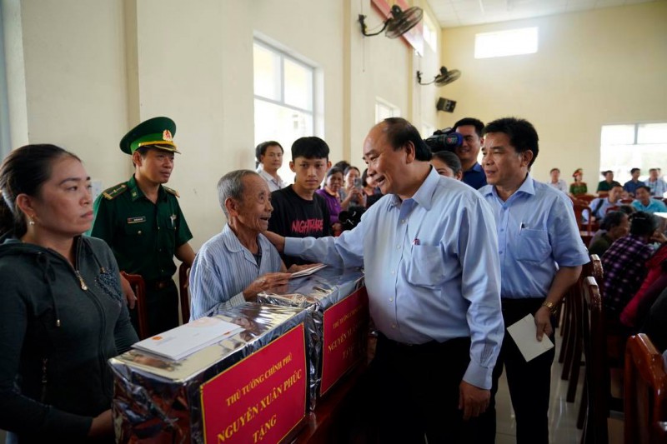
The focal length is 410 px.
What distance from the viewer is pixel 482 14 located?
10.1 metres

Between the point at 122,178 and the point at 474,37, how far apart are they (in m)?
11.0

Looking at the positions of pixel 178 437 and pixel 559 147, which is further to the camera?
pixel 559 147

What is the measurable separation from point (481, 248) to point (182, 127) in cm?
219

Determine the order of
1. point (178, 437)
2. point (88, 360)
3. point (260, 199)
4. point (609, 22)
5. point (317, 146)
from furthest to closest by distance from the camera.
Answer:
point (609, 22)
point (317, 146)
point (260, 199)
point (88, 360)
point (178, 437)

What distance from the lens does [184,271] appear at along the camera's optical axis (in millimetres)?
1958

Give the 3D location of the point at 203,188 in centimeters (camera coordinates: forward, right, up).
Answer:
(288, -92, 24)

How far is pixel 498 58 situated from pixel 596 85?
239 cm

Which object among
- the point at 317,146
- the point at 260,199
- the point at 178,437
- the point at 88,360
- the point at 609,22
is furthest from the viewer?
the point at 609,22

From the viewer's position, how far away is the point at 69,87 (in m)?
1.96

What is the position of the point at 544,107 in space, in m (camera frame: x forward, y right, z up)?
(10.28, 5.31, 2.90)

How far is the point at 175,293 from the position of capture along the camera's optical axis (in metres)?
2.04

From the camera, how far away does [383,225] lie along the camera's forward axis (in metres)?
1.29

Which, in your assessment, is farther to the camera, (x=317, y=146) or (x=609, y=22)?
(x=609, y=22)

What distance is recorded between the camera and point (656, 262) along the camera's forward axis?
6.23 ft

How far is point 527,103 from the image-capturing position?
10438mm

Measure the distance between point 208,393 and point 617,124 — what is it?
38.6 ft

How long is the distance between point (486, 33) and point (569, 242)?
36.5 feet

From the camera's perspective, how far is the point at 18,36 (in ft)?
5.78

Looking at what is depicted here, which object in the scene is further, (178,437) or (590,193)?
(590,193)

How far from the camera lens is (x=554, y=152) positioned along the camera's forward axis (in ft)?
33.7

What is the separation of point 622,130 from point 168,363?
39.1 feet

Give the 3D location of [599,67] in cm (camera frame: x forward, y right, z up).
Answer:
(980, 639, 373)
